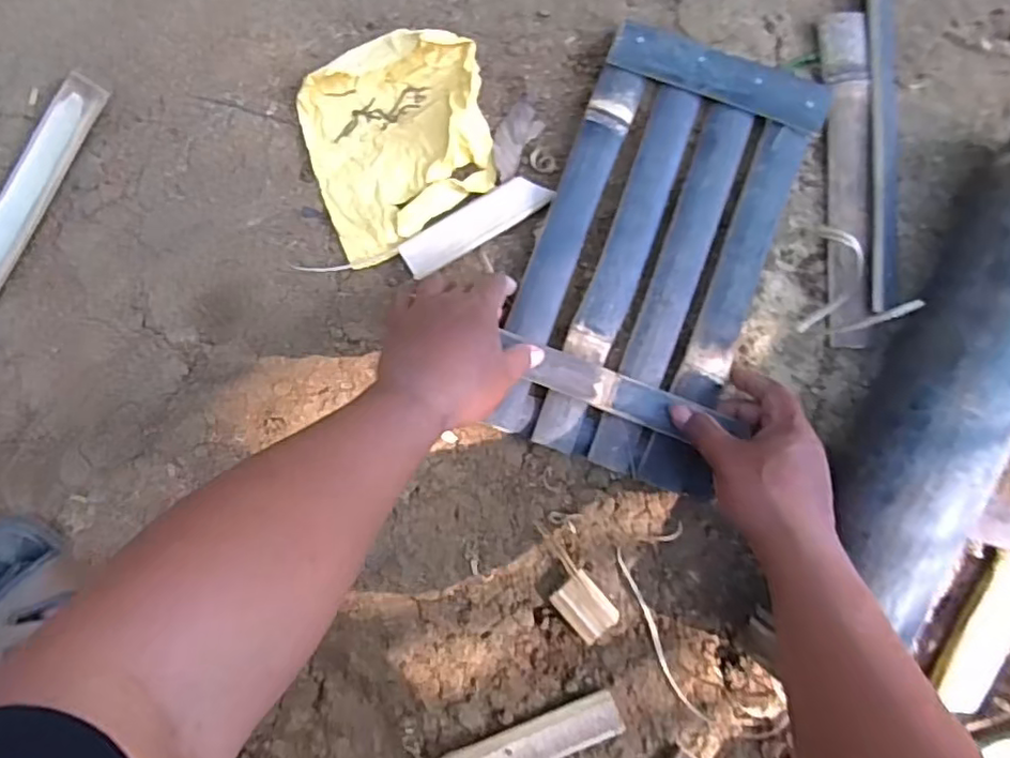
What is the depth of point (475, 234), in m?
0.517
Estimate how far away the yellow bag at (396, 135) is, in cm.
52.8
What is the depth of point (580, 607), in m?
0.518
